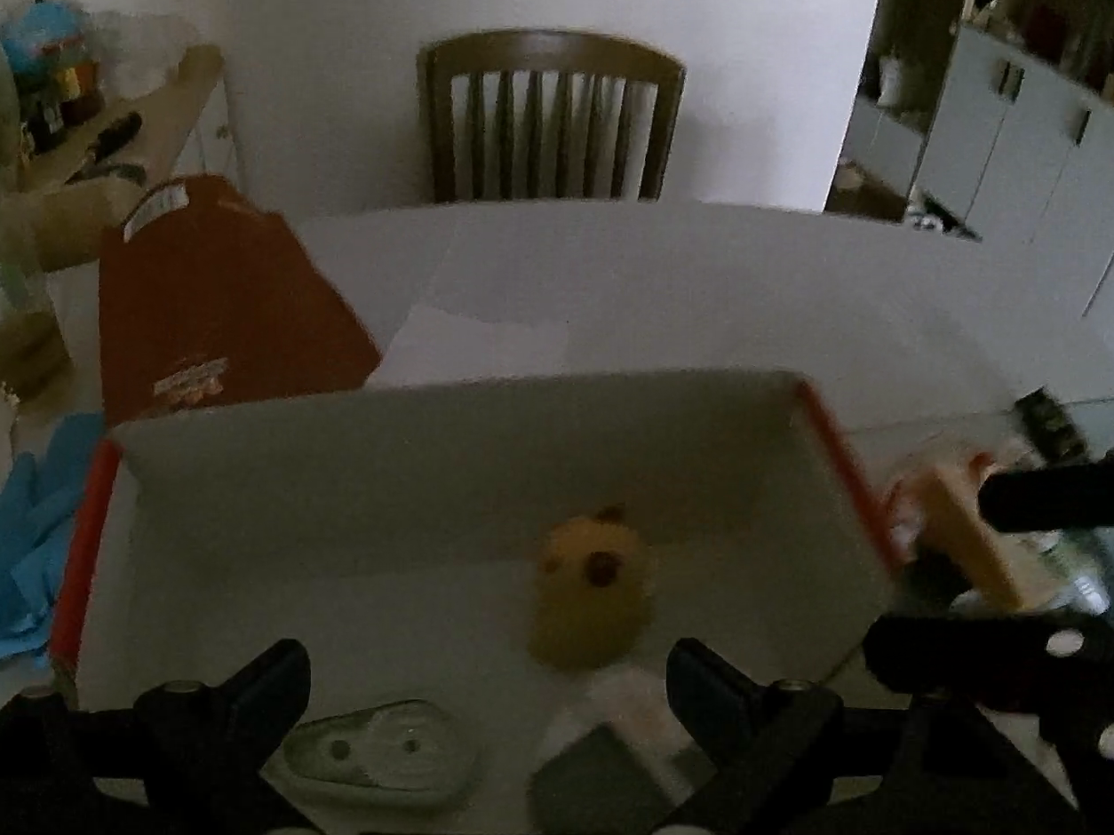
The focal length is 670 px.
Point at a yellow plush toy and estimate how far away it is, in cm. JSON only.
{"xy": [589, 595], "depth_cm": 23.7}
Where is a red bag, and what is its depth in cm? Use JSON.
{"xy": [220, 306], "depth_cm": 37.6}
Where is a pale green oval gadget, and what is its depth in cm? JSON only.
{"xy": [380, 751], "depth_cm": 24.3}
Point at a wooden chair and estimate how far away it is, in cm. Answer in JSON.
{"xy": [551, 52], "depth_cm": 96.3}
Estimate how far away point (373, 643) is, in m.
0.286
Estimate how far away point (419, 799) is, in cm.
23.2
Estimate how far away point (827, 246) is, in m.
0.544
